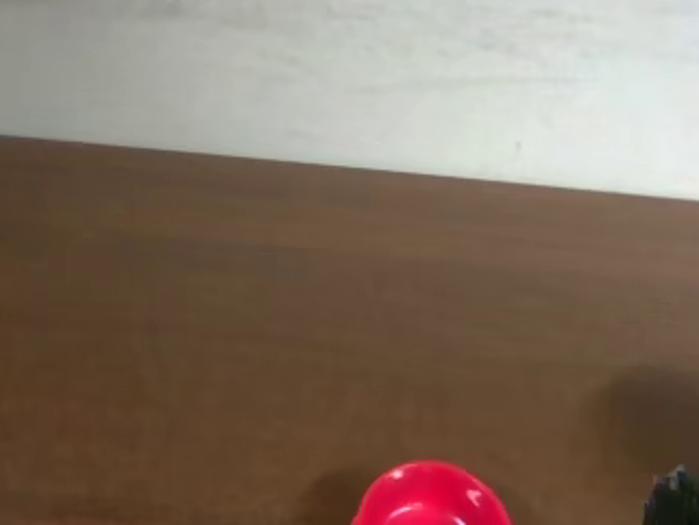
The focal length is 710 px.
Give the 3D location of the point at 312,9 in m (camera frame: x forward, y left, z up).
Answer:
(0.570, 0.030, 0.205)

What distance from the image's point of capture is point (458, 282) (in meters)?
0.474

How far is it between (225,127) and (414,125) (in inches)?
6.55

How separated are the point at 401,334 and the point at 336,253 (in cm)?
9.7

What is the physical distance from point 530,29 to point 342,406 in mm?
369

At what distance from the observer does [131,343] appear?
1.265 ft

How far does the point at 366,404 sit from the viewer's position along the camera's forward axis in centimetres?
36.2

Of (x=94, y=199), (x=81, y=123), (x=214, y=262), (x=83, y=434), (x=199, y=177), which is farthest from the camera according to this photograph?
(x=81, y=123)

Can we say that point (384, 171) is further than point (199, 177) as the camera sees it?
Yes

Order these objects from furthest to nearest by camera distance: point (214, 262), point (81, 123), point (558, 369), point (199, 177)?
point (81, 123)
point (199, 177)
point (214, 262)
point (558, 369)

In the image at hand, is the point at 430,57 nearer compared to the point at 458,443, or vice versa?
the point at 458,443

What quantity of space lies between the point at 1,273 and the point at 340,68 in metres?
0.313

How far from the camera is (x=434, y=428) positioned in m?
0.351

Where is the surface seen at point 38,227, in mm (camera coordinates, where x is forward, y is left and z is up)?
(486, 217, 24)

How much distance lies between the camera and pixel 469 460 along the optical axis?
0.335 meters

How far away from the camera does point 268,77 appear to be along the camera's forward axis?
0.598 m

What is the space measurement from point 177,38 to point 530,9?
28.9 centimetres

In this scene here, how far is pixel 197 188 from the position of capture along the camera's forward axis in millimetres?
562

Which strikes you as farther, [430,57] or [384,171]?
[384,171]

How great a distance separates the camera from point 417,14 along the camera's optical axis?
569 millimetres

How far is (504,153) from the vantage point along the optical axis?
627mm

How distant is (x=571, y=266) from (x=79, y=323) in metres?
0.331

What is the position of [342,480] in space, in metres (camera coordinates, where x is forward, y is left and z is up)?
(0.318, 0.003, -0.098)
